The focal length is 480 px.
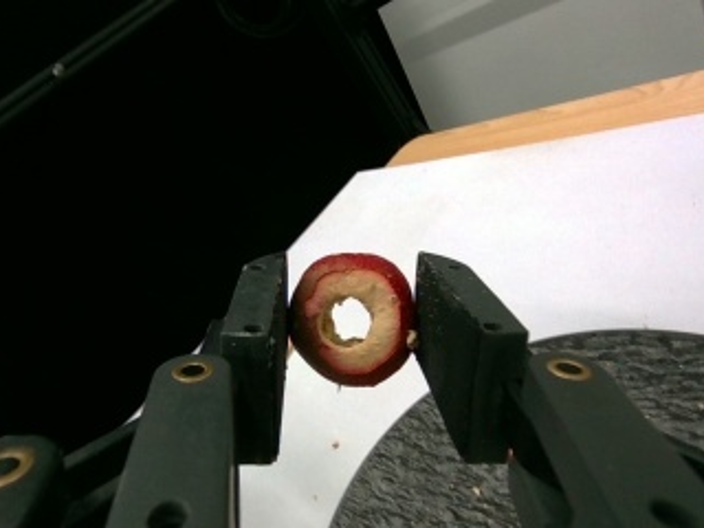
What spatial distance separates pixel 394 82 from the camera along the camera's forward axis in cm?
155.4

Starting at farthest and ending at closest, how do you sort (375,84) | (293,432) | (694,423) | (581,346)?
(375,84)
(293,432)
(581,346)
(694,423)

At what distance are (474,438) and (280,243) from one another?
4.497 ft

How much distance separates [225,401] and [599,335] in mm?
196

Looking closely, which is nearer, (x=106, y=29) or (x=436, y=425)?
(x=436, y=425)

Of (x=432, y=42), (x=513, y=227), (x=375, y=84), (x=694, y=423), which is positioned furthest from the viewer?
(x=432, y=42)

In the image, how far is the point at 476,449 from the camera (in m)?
0.078

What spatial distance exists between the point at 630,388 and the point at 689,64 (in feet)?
4.766

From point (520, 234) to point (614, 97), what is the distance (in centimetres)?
19.5

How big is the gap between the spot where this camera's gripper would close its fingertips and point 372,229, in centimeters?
35.9

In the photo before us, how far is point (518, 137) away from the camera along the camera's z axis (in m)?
0.467

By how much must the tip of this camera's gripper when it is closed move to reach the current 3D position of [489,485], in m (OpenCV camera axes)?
(0.057, 0.085, 0.089)

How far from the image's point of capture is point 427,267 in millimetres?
95

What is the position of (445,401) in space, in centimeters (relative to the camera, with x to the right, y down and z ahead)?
(1.6, 2.4, 8.6)

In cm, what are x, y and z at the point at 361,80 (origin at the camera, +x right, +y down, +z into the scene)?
(2.9, -57.5, 150.1)

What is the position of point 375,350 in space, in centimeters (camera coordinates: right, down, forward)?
(0.4, 1.6, 8.9)

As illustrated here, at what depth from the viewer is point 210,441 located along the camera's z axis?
0.054 meters

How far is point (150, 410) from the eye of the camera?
0.058m

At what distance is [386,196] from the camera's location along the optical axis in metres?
0.510

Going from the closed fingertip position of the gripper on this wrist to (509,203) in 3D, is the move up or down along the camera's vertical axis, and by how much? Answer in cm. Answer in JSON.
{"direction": "up", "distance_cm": 5.2}

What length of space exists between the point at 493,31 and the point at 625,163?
4.548 ft

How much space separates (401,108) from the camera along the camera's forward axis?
5.100 feet

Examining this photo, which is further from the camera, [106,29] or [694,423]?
[106,29]

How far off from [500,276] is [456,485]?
146 millimetres

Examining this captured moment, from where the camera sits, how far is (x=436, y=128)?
6.204ft

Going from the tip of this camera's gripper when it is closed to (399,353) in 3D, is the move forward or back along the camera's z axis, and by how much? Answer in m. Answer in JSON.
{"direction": "back", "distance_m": 0.022}

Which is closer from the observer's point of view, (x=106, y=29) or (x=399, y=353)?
(x=399, y=353)
